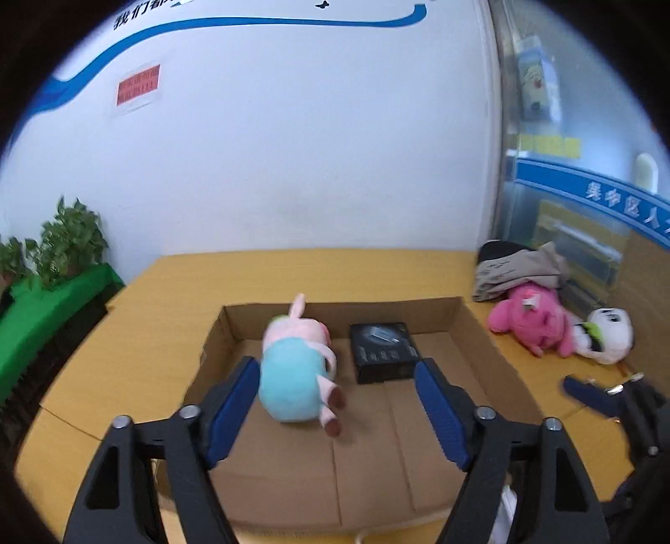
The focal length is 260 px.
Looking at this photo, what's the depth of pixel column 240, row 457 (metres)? 0.258 metres
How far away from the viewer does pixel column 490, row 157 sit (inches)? 31.1 inches
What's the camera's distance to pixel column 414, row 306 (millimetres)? 460 millimetres
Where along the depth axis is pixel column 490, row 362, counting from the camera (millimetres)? 353 millimetres
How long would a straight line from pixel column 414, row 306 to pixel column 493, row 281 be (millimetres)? 294 millimetres
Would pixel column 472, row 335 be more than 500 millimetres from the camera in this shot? nope
